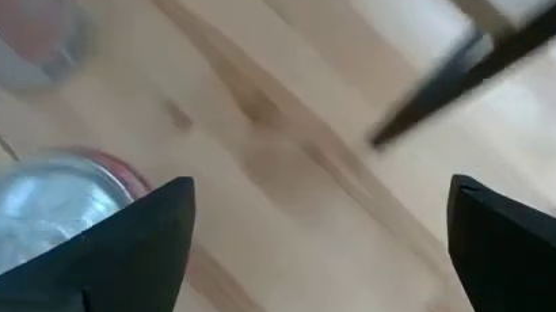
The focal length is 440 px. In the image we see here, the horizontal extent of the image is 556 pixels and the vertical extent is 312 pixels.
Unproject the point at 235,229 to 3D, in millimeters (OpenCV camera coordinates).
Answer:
(-24, 42, 259)

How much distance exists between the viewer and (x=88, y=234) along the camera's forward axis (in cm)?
7.6

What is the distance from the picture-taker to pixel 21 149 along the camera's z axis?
0.826ft

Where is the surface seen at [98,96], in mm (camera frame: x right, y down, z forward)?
(-108, -36, 264)

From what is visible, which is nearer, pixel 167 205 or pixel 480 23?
pixel 167 205

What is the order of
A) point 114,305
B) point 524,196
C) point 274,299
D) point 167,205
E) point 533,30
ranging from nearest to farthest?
point 114,305, point 167,205, point 533,30, point 274,299, point 524,196

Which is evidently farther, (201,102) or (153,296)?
(201,102)

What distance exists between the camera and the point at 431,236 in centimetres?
27.3

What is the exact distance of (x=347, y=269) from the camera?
10.32 inches

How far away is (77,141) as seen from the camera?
25.7cm

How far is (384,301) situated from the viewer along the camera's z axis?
0.857ft

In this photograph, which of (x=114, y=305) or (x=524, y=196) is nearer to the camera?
(x=114, y=305)

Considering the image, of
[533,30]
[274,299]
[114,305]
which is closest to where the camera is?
[114,305]

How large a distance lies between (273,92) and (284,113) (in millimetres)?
15

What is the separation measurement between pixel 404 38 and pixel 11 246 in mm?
260

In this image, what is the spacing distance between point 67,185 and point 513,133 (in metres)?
0.28

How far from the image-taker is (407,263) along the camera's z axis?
0.878 feet

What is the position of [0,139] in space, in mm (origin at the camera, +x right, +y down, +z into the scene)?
(-158, -10, 251)

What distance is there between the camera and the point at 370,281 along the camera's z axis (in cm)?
26.3

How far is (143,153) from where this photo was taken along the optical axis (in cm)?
26.0

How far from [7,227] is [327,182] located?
18.0 centimetres

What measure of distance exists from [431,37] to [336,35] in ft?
0.23

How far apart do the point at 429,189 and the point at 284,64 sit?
0.12 meters
